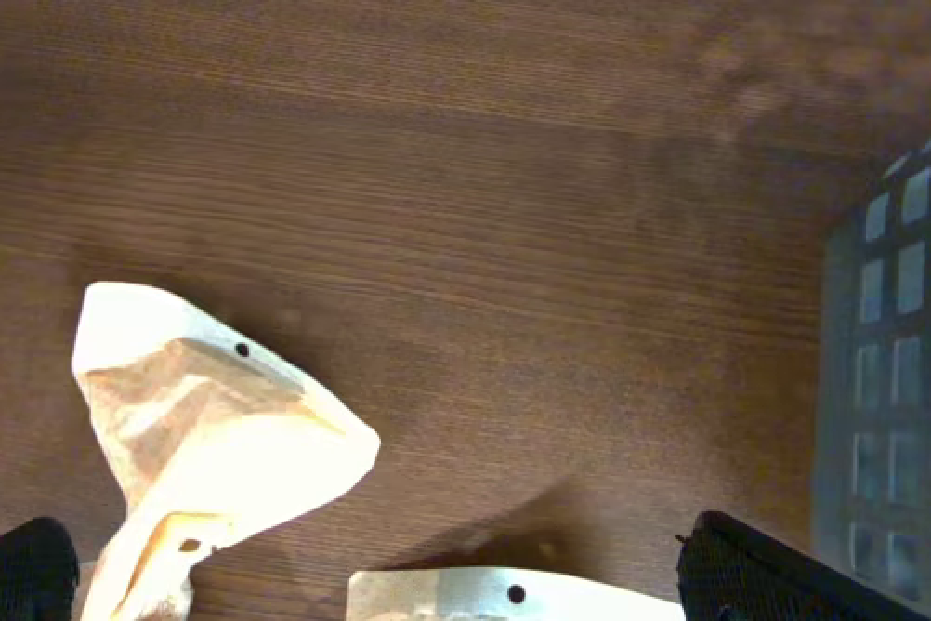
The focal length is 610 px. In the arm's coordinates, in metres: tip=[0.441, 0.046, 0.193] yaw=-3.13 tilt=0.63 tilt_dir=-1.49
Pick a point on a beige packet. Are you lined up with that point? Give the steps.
Beige packet: at (235, 445)
Going straight down, the gripper lands at: (410, 475)
Gap right in the image ≈ -0.073 m
Gap up in the image ≈ 0.014 m
Image right, in the arm's axes = (cos(yaw), sin(yaw)) = (cos(-3.13), sin(-3.13)) = (-1.000, -0.012)
Image up, in the arm's axes = (-sin(yaw), cos(yaw)) = (0.012, -1.000)
Move = gap right × image right + gap up × image up = -0.073 × (-1.000, -0.012) + 0.014 × (0.012, -1.000) = (0.073, -0.013) m
Target = tip + move = (0.441, 0.046) + (0.073, -0.013) = (0.514, 0.033) m
Length of the move = √(0.073² + (-0.013)²) = 0.074 m
Lined up (within 0.02 m)? 0.074 ≥ 0.02, so no
